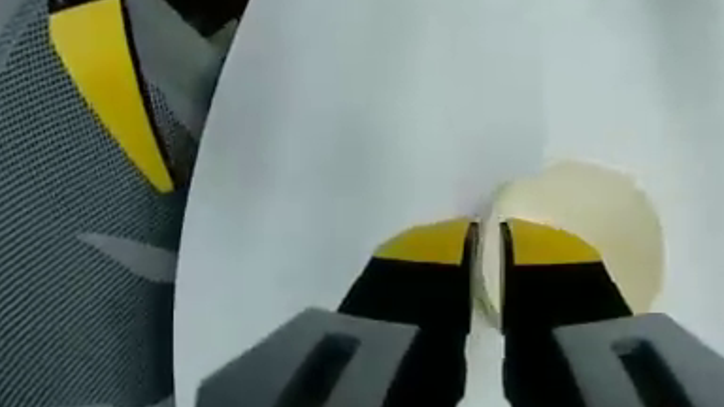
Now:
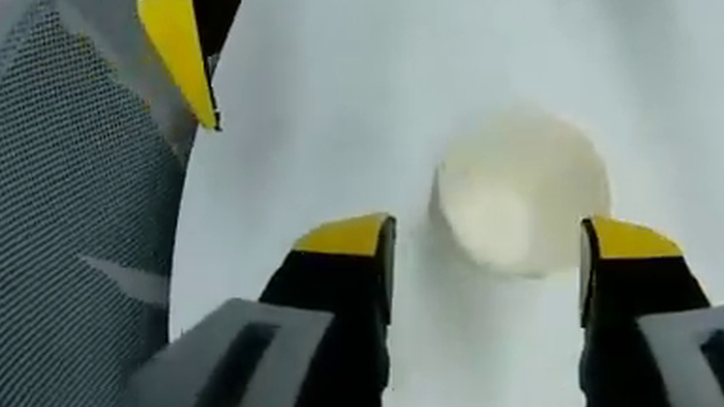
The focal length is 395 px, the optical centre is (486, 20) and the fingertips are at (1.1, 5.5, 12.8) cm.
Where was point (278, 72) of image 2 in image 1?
[286, 67]
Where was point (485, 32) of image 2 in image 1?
[516, 29]
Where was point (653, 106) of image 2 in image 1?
[688, 119]
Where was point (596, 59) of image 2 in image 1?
[635, 65]
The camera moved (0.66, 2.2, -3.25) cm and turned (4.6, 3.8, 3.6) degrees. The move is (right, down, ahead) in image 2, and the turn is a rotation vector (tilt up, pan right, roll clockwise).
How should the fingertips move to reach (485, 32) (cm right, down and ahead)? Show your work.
Same point in image 1: (516, 29)
Lens distortion: small
Corrected for the turn = (516, 29) rotated by (-4.6, -3.8, -3.6) degrees = (491, 60)
Shift in y = 60 − 32 = 28 px
Pixels from centre = 60 − 20 = 40 px
Depth = (focal length × move down − pixels from centre × move ahead) / shift = (395 × 2.2 − 40 × (-3.25)) / 28 = (869 − (-130)) / 28 = 999 / 28 = 35.7 cm
Right of the camera = (x − centre x) × depth / focal length = (485 − 486) × 35.7 / 395 = -0.1 cm
Down from the camera = (y − centre y) × depth / focal length = (32 − 20) × 35.7 / 395 = 1.1 cm
From the fingertips = (right, down, depth) − fingertips = (-0.1, 1.1, 35.7) − (1.1, 5.5, 12.8) = (-1.2, -4.4, 22.9) cm
Between the fingers? no
